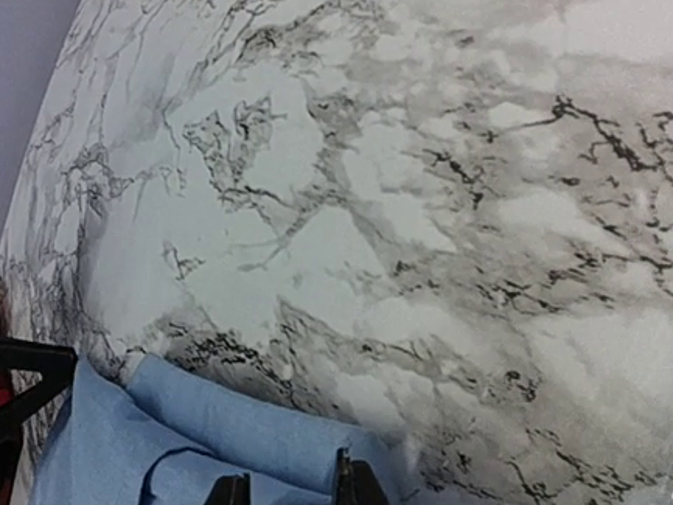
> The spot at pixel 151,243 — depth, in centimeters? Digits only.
24
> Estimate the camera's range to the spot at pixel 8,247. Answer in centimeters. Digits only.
49
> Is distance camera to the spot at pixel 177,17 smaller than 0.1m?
no
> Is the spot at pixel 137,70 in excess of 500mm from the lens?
no
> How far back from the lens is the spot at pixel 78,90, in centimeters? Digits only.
41
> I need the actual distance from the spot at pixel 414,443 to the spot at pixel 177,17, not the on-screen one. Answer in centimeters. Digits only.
26
